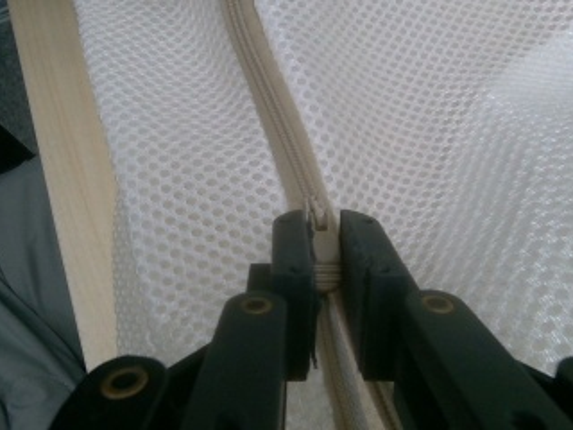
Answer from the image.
> Determine whether the beige zipper at [265, 88] is positioned farther from the camera than pixel [260, 230]. (yes/no)
Yes
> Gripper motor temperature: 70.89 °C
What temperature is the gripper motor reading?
The gripper motor temperature reads 70.89 °C.
> i need the depth for pixel [382, 289]
Answer in inches.
2.9
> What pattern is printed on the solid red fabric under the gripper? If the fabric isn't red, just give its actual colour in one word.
White
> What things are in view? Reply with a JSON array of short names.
["white mesh fabric", "beige zipper", "black gripper jaws", "light wooden surface", "grey cloth"]
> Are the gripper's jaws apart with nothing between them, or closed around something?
Closed around something
